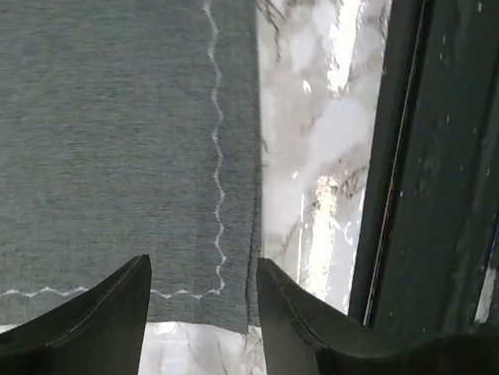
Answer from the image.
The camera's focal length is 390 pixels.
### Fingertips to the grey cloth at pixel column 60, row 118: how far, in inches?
5.8 inches

